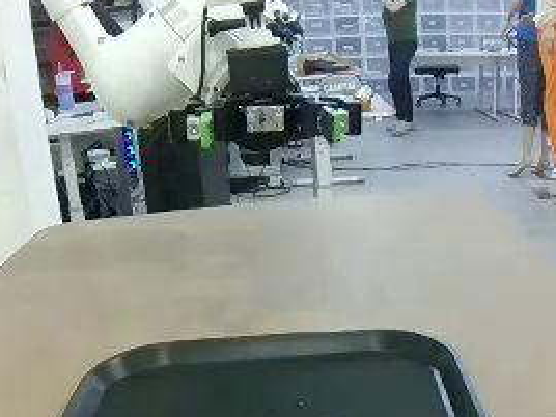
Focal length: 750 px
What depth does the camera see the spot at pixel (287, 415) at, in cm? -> The camera is separated from the spot at pixel (287, 415) by 45.9 centimetres.
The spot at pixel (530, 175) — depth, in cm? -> From the lens, the spot at pixel (530, 175) is about 461.1 centimetres away.
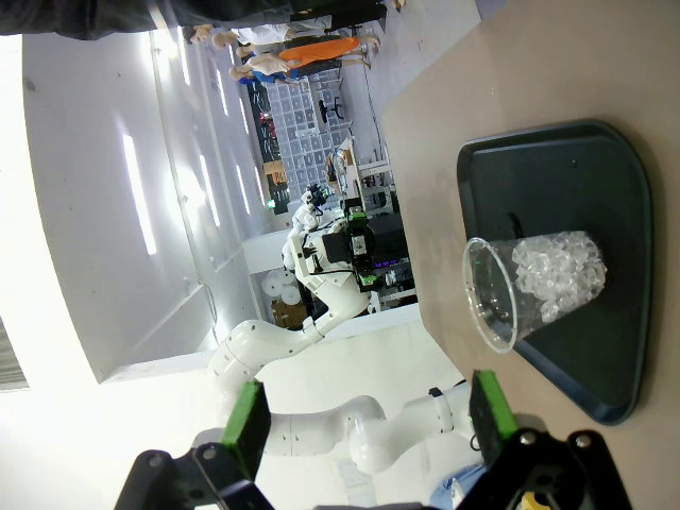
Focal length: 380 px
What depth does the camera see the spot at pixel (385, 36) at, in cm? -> The camera is separated from the spot at pixel (385, 36) by 320.6 centimetres.
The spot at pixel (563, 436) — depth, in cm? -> From the lens, the spot at pixel (563, 436) is about 36.8 centimetres away.
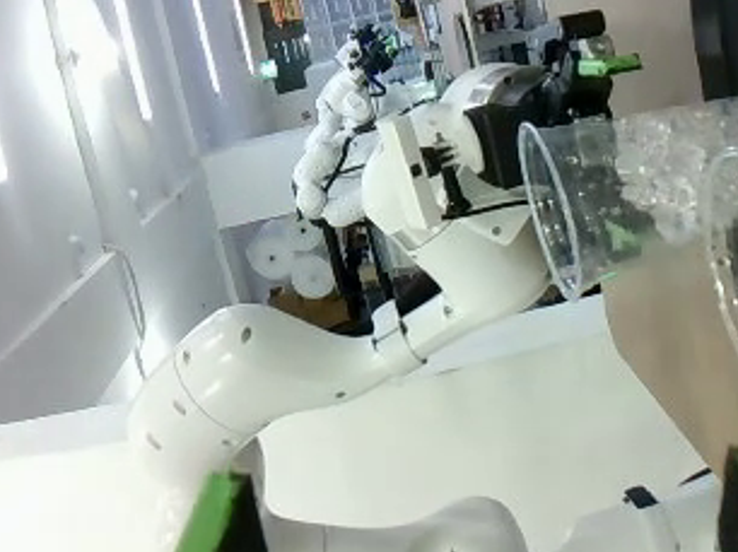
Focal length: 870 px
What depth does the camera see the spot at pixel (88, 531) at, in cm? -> The camera is separated from the spot at pixel (88, 531) by 196.8 centimetres.
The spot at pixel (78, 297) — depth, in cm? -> From the lens, the spot at pixel (78, 297) is about 372.7 centimetres away.
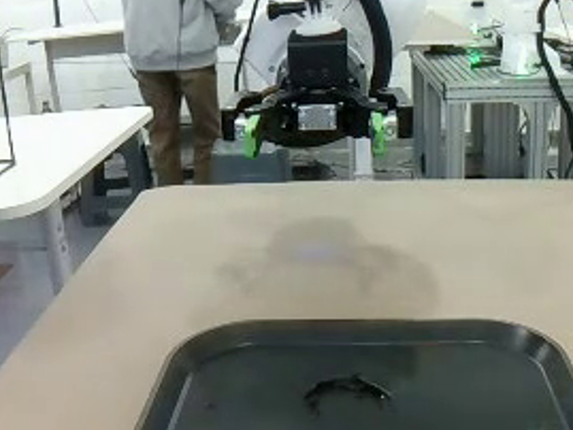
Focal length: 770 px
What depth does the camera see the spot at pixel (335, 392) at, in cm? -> The camera is separated from the spot at pixel (335, 392) by 48.3 centimetres.
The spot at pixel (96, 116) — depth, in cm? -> From the lens, the spot at pixel (96, 116) is about 130.9 centimetres away.
